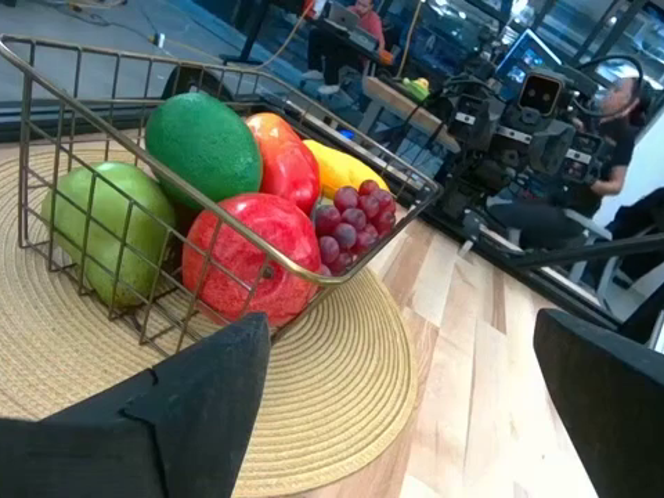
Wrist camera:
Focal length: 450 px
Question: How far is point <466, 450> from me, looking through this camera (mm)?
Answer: 345 millimetres

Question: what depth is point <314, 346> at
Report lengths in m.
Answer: 0.353 metres

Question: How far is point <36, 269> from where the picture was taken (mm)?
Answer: 290 millimetres

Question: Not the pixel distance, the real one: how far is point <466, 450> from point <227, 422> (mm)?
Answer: 317 millimetres

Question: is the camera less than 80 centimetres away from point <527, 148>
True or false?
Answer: true

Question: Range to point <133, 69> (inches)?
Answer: 89.8 inches

